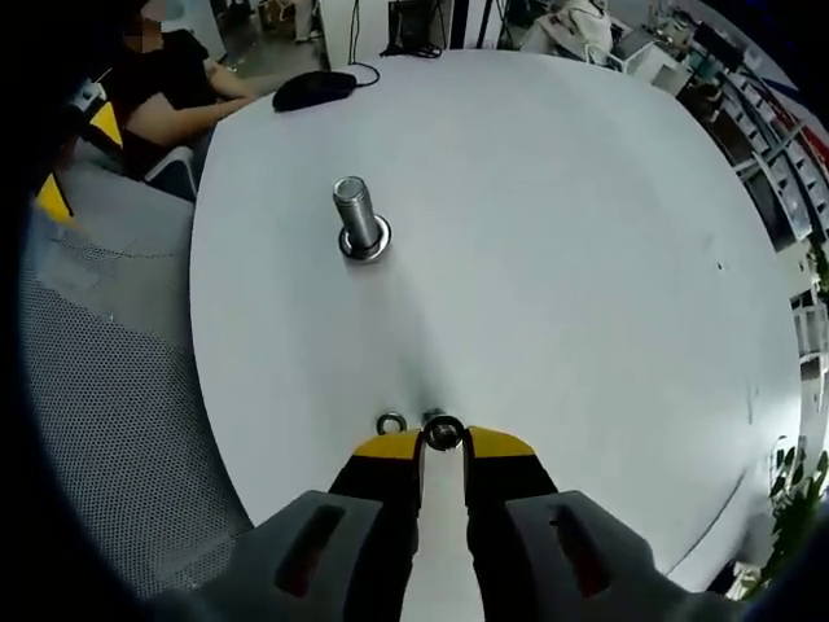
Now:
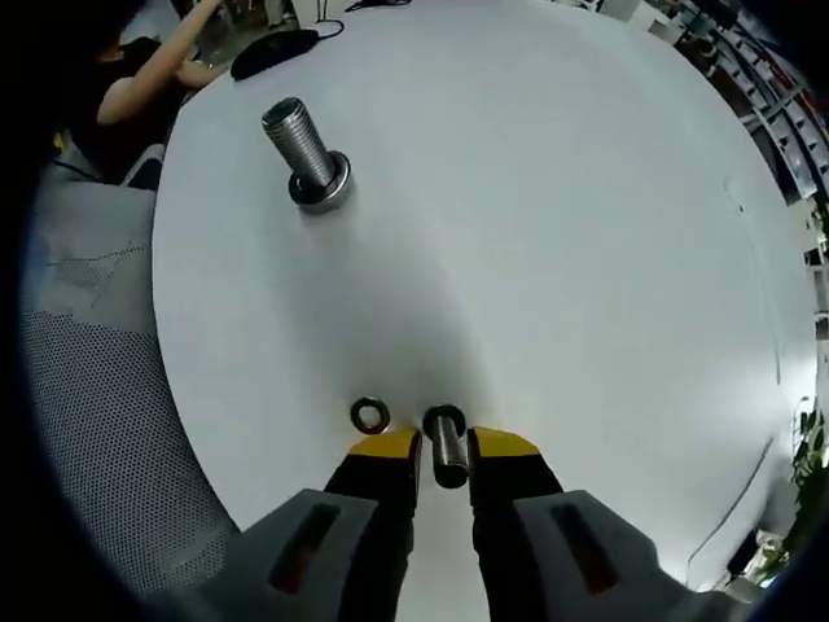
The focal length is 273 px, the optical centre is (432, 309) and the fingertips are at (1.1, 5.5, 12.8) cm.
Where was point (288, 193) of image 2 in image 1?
[337, 245]
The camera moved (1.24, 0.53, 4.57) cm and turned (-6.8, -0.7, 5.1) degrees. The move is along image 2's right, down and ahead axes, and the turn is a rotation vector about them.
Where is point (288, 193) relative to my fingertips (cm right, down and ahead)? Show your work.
Same point in image 1: (337, 245)
Lens distortion: too large to triangulate
Depth by eye ≈ 14.6 cm
Right of the camera ≈ -9.2 cm
Down from the camera ≈ -7.4 cm
Offset = (right, down, depth) − fingertips = (-9.2, -7.4, 14.6) − (1.1, 5.5, 12.8) = (-10.3, -12.9, 1.8) cm
Is that point where the fingertips would close? no
